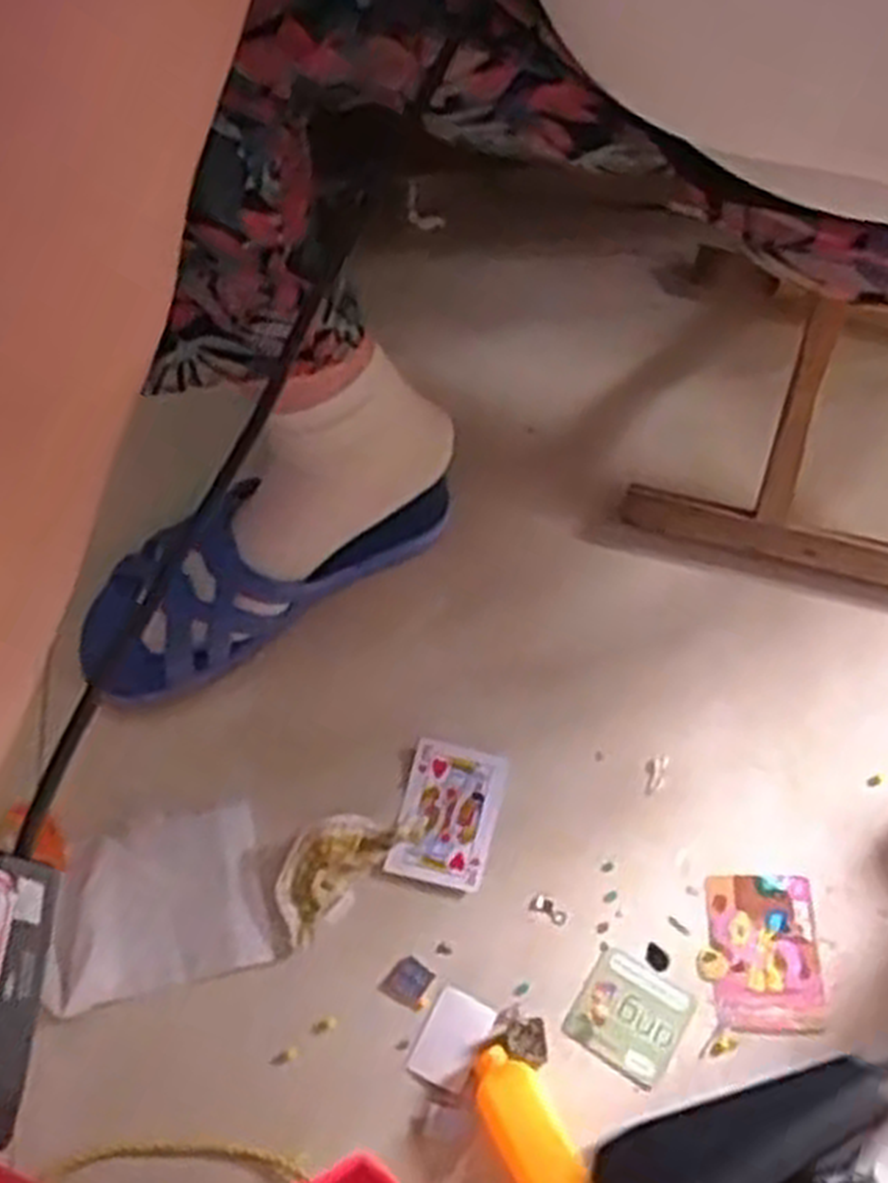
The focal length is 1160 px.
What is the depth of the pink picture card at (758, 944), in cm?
66.3
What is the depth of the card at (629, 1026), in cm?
64.4
